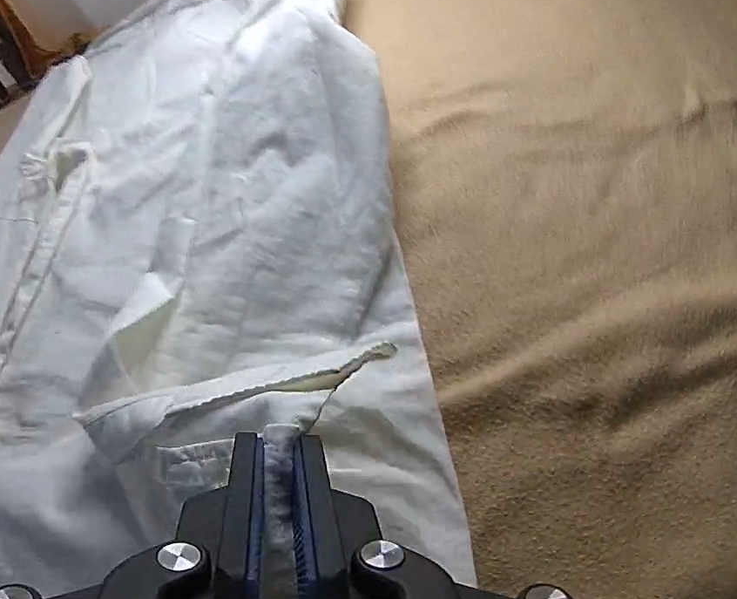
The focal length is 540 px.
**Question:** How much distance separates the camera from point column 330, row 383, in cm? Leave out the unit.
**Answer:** 19.3

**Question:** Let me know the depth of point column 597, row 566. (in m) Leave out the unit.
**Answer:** 0.152

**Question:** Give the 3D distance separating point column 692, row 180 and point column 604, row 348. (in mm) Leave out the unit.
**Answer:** 104

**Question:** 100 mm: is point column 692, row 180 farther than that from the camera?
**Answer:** Yep

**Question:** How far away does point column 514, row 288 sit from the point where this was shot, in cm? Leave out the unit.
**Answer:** 21.5

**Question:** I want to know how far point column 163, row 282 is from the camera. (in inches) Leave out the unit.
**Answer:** 9.7

